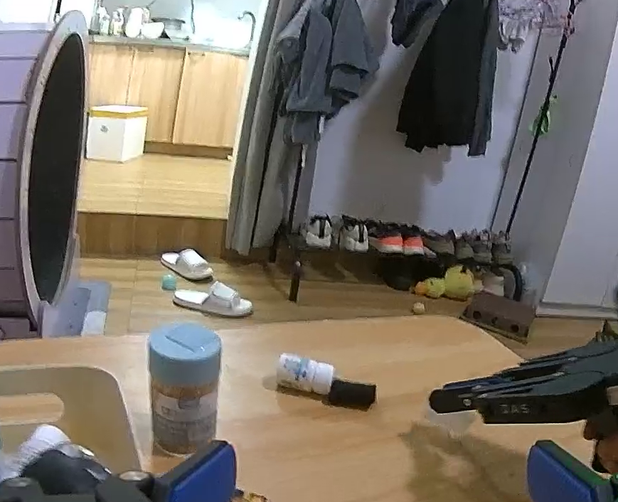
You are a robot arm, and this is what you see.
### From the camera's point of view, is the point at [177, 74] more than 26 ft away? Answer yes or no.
no

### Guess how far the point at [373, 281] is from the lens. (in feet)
The point at [373, 281] lies at roughly 7.4 ft from the camera.

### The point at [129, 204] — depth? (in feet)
Relative to the camera, the point at [129, 204] sits at a depth of 7.4 ft.

